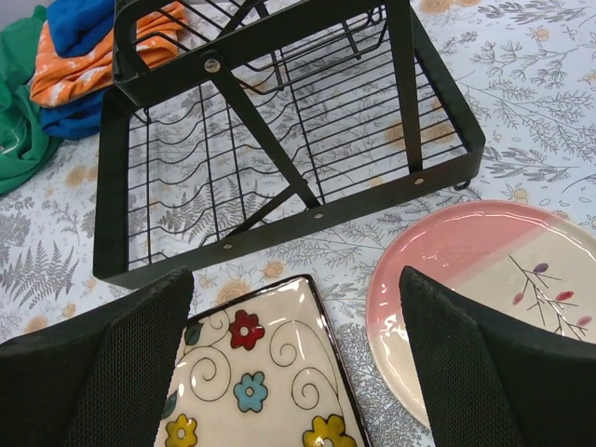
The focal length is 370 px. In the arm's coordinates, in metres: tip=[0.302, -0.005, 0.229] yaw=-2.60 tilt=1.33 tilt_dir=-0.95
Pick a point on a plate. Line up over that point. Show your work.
Plate: at (512, 256)
Where the gripper would land: (369, 343)
Error right in the picture ≈ 0.130 m
Error up in the picture ≈ 0.067 m
Picture right, in the arm's axes = (cos(yaw), sin(yaw)) = (cos(-2.60), sin(-2.60)) = (-0.857, -0.516)
Picture up, in the arm's axes = (-sin(yaw), cos(yaw)) = (0.516, -0.857)
Move = error right * picture right + error up * picture up = 0.130 * (-0.857, -0.516) + 0.067 * (0.516, -0.857) = (-0.077, -0.124) m
Target = tip + move = (0.302, -0.005) + (-0.077, -0.124) = (0.225, -0.129) m
Length of the move = sqrt((-0.077)^2 + (-0.124)^2) = 0.146 m
Already lined up (within 0.02 m)? 0.146 >= 0.02, so no
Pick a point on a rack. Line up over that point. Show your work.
Rack: at (291, 134)
Where the gripper would land: (369, 343)
Error right in the picture ≈ -0.079 m
Error up in the picture ≈ 0.256 m
Picture right, in the arm's axes = (cos(yaw), sin(yaw)) = (cos(-2.60), sin(-2.60)) = (-0.857, -0.516)
Picture up, in the arm's axes = (-sin(yaw), cos(yaw)) = (0.516, -0.857)
Move = error right * picture right + error up * picture up = -0.079 * (-0.857, -0.516) + 0.256 * (0.516, -0.857) = (0.200, -0.179) m
Target = tip + move = (0.302, -0.005) + (0.200, -0.179) = (0.502, -0.184) m
Length of the move = sqrt(0.200^2 + (-0.179)^2) = 0.268 m
Already lined up (within 0.02 m)? 0.268 >= 0.02, so no
